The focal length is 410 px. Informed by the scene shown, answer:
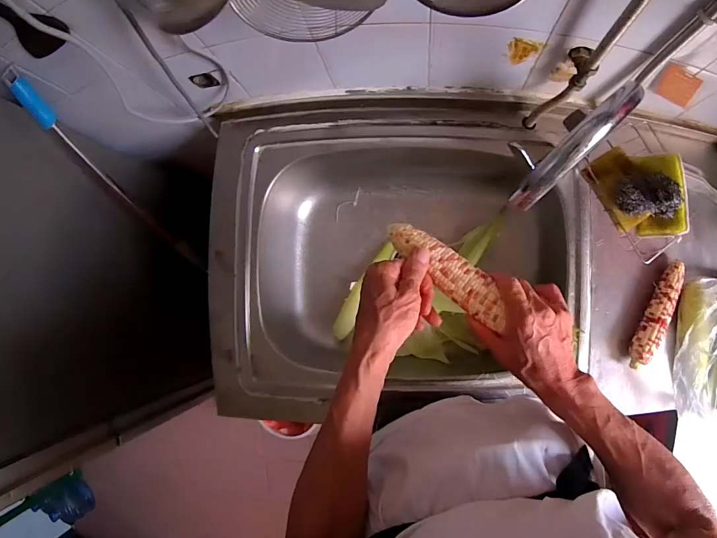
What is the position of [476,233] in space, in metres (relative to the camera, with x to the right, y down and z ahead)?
(0.222, -0.069, 0.745)

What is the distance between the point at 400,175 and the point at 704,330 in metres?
0.639

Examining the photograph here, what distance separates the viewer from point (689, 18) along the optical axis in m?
0.271

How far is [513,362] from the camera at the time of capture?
0.407m

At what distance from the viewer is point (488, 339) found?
43.9 centimetres

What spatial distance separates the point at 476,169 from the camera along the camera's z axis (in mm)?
752

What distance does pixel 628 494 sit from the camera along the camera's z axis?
0.316m

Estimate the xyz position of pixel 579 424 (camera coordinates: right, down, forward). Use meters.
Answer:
(0.226, 0.164, 0.354)

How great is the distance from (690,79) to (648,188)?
0.190 metres

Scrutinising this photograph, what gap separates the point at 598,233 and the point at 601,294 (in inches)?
4.06

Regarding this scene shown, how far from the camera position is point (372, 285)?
1.411 feet

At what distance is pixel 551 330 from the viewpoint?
390 millimetres

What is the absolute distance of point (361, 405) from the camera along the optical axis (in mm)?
388

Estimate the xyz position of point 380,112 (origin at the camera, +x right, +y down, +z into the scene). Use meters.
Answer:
(0.027, -0.263, 0.650)

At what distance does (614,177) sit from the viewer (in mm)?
443

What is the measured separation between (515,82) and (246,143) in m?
0.470

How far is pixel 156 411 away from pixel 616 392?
0.940 metres

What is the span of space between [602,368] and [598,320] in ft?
0.280
